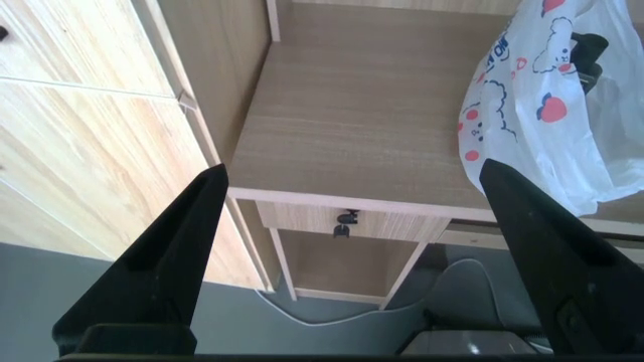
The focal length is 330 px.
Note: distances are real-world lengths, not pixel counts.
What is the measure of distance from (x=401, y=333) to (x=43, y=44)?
3.407 ft

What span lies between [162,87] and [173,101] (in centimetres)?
1.9

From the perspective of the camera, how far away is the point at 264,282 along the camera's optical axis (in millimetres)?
957

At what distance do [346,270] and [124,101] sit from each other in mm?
772

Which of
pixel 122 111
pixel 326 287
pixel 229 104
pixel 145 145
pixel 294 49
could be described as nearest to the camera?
pixel 122 111

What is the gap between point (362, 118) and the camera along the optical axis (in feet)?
1.712

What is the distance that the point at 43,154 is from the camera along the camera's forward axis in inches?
21.07

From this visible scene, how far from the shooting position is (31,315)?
105.6 cm

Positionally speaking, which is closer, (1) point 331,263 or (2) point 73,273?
(1) point 331,263

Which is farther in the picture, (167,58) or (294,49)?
(294,49)

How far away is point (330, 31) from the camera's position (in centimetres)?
65.0

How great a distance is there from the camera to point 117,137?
461 millimetres

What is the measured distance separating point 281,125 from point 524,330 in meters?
1.003

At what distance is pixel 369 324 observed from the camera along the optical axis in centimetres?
103.6

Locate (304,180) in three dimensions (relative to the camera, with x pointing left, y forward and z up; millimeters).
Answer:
(20, 455, 14)

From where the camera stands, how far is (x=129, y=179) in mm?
558

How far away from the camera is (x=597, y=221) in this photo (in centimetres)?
43.0

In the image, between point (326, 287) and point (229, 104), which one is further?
point (326, 287)

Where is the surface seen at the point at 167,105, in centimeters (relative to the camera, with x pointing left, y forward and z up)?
(17.7, 39.1, 10.0)

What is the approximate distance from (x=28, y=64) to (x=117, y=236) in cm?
52.9

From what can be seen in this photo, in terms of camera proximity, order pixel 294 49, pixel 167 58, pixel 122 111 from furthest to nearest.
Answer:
pixel 294 49, pixel 122 111, pixel 167 58

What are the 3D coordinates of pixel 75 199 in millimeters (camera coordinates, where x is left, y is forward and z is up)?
(478, 663, -16)

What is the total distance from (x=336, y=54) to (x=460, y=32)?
0.848 feet
